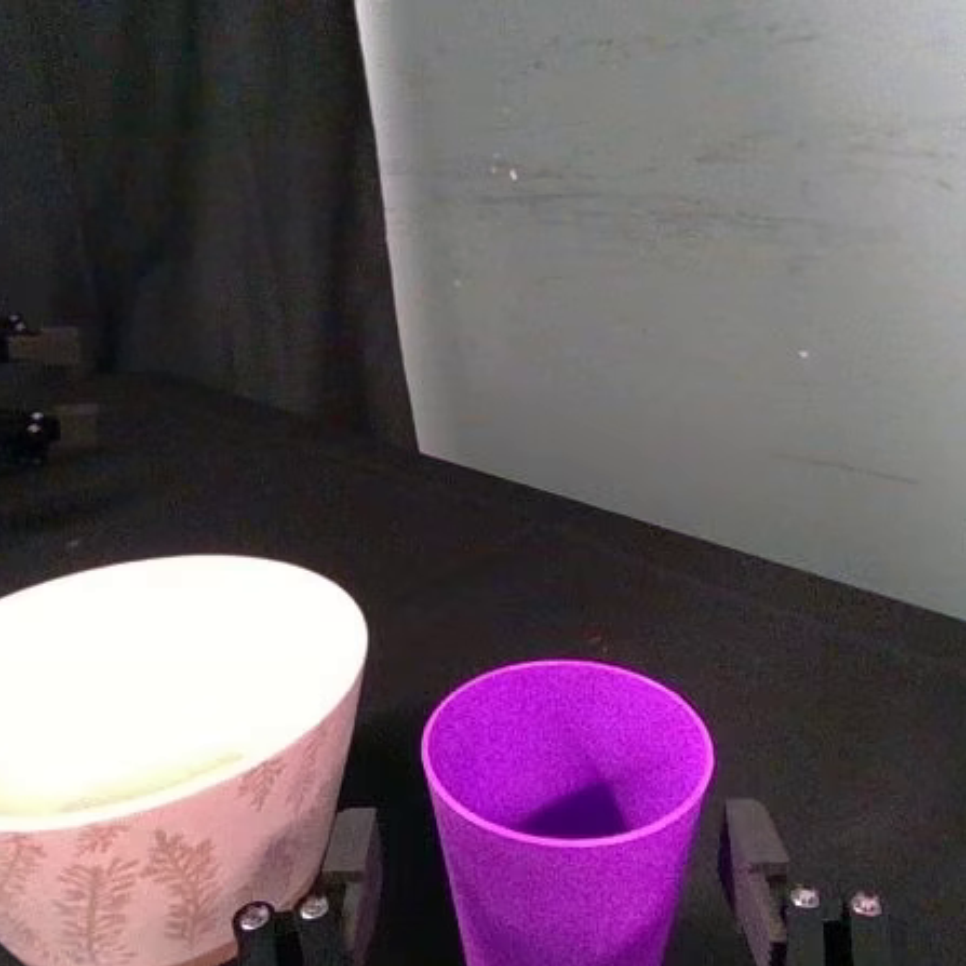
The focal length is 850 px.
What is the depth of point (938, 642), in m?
0.370
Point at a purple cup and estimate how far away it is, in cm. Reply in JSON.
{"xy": [567, 768], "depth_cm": 22.5}
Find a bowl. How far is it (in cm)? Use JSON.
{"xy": [106, 755], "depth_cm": 28.7}
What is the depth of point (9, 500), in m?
0.556
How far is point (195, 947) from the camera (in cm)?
21.3
